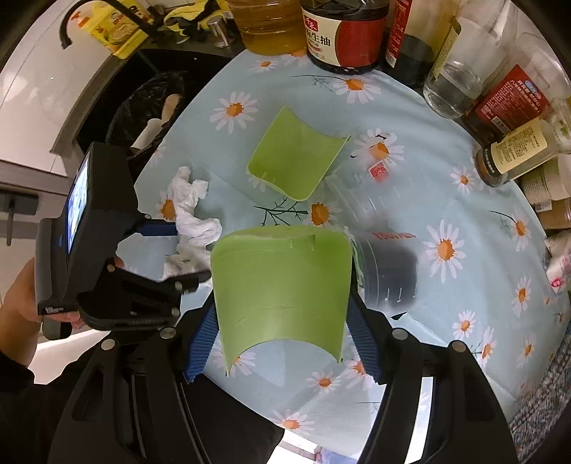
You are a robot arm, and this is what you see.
Q: What depth does the camera see point (x=323, y=154) at? A rough figure will do.
A: 20 centimetres.
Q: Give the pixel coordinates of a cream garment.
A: Not visible.
Q: What's the distance from my viewpoint to the black-lined trash bin? A rough figure will do.
A: 42 centimetres.
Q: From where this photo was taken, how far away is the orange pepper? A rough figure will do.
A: Can't see any orange pepper.
